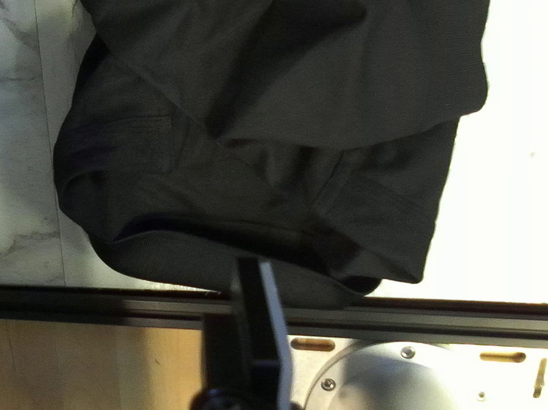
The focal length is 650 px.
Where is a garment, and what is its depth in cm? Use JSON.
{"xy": [278, 88], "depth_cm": 33.7}
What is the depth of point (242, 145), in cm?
37.2
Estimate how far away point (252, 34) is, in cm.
34.7
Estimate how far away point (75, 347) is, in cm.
48.3
